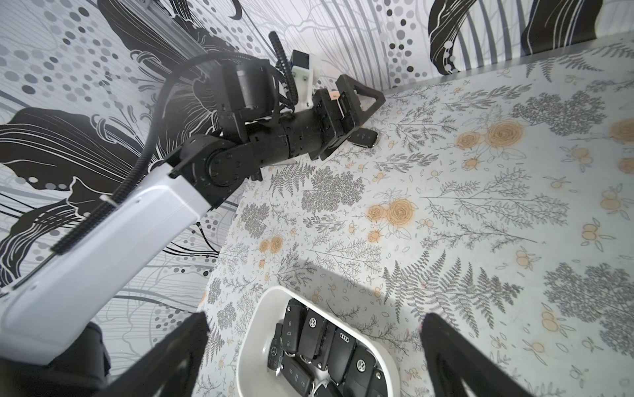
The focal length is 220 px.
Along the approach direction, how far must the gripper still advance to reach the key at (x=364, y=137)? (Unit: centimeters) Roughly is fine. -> 39 cm
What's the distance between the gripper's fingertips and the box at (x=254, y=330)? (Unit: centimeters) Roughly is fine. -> 36 cm
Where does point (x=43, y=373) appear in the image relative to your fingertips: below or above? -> below
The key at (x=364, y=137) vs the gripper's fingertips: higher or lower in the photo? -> higher
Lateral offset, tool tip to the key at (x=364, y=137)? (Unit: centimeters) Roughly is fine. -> right by 10 cm
